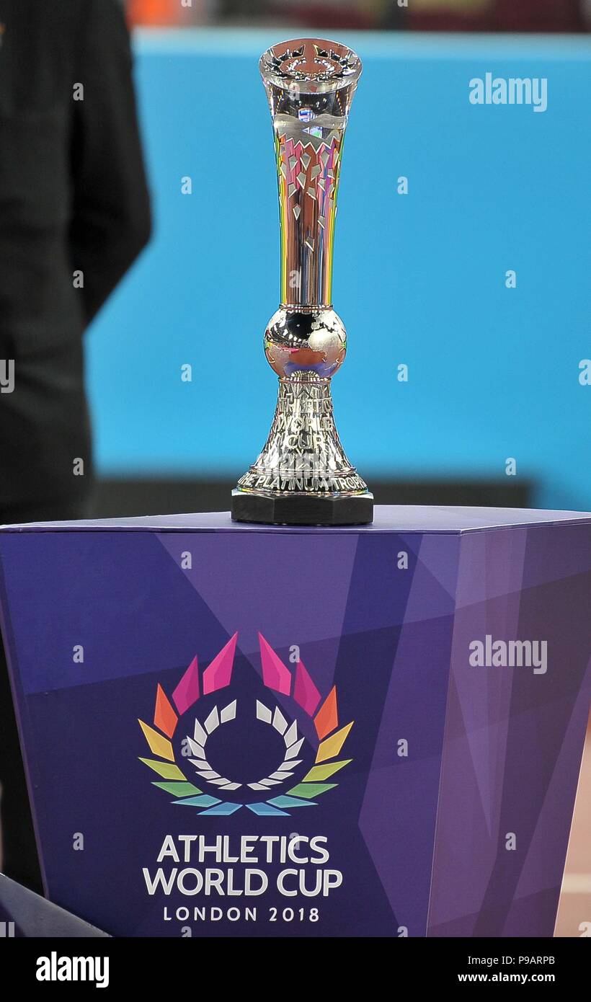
From the crown-shaped trophy rim located at [303, 77] to the silver trophy located at [308, 311] it is 0.31 metres.
Of the black trophy base located at [302, 509] and the silver trophy, the one you would call bigger is the silver trophy.
Along its longest axis, the crown-shaped trophy rim measures 0.14 metres.
